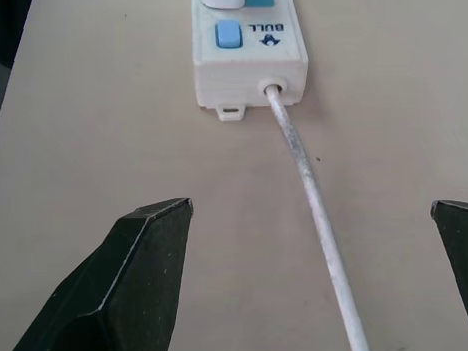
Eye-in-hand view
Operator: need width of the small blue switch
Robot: 1.2 cm.
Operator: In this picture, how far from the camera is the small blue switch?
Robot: 18.6 cm.
